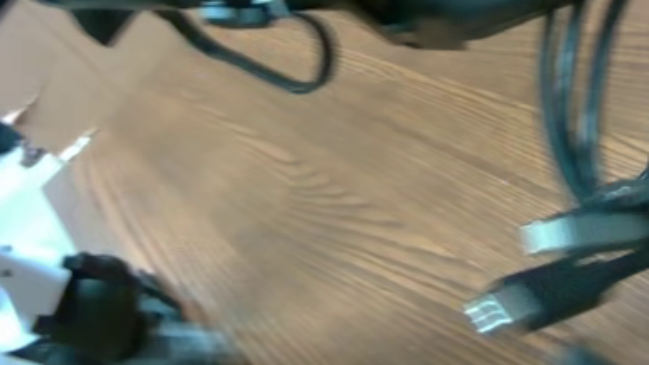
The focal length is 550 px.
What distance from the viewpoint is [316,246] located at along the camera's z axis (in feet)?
1.793

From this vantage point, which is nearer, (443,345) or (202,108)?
(443,345)

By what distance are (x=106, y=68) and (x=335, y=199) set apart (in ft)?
1.840

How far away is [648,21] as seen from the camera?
1.592ft

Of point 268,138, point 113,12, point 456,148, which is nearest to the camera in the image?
point 113,12

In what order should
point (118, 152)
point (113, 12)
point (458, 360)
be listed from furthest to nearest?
point (118, 152), point (458, 360), point (113, 12)

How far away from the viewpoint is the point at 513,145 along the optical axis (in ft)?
1.599

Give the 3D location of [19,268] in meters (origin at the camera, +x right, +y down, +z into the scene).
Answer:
(-0.206, 0.058, 0.402)

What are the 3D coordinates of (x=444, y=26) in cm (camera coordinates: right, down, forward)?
(2.9, -3.7, 12.5)

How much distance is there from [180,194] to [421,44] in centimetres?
61.0

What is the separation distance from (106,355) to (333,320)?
178 mm

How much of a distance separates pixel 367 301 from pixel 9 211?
263.7cm

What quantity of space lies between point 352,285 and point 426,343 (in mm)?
95

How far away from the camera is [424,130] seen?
560mm

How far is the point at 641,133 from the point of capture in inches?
16.69

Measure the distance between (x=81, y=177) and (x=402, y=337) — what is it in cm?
64.4

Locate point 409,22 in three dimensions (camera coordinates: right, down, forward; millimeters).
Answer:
(21, -38, 128)

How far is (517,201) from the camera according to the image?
45.4 cm

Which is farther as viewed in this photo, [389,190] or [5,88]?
[5,88]

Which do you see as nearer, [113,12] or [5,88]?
[113,12]

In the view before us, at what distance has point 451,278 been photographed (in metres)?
0.446

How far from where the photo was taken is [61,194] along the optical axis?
35.19 inches

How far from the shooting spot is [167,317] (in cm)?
51.9
